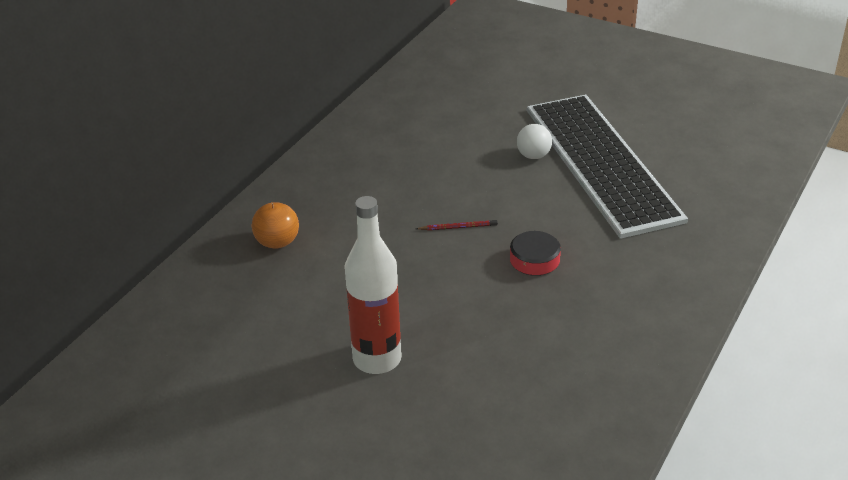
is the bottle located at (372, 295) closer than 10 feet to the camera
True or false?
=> true
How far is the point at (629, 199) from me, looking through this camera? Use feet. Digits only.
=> 6.8
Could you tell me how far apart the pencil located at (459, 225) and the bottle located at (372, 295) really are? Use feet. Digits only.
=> 1.3
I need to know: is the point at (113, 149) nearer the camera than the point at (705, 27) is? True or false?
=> true
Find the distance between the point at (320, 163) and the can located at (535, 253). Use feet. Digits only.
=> 1.6
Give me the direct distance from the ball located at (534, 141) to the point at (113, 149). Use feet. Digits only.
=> 2.5
